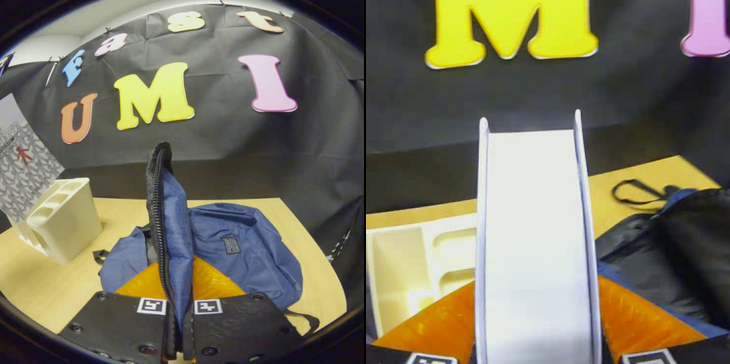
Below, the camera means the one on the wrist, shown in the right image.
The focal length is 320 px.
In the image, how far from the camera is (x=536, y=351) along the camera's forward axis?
99mm

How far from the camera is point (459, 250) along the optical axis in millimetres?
403

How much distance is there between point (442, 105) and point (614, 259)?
47.2 centimetres

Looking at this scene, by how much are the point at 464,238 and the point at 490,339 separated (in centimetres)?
32.4

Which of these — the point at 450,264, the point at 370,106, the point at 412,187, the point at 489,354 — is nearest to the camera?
the point at 489,354

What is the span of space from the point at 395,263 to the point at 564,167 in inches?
16.49

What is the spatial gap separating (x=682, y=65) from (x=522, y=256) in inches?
29.20

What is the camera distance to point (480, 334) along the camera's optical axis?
9.8cm

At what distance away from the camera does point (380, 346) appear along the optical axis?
7.2 cm

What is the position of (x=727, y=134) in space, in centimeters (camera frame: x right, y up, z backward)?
(51.2, 13.9, -76.8)

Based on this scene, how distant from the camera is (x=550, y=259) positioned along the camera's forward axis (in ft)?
0.39

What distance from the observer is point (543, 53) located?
0.58 meters

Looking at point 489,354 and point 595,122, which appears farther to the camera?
point 595,122

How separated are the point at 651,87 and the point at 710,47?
0.703 ft

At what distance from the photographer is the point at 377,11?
0.43m

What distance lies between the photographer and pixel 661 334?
9.3 centimetres

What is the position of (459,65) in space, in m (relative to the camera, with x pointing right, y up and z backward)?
(-0.174, 0.256, -0.550)

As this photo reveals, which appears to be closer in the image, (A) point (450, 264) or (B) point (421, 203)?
(A) point (450, 264)

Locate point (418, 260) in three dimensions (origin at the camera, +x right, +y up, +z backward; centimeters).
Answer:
(-20.2, -14.7, -45.0)

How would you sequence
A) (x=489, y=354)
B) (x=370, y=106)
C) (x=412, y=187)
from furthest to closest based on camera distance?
(x=412, y=187) → (x=370, y=106) → (x=489, y=354)

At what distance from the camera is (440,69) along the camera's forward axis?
0.54m

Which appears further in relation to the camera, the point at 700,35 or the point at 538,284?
the point at 700,35

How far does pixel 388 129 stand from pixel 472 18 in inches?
12.11
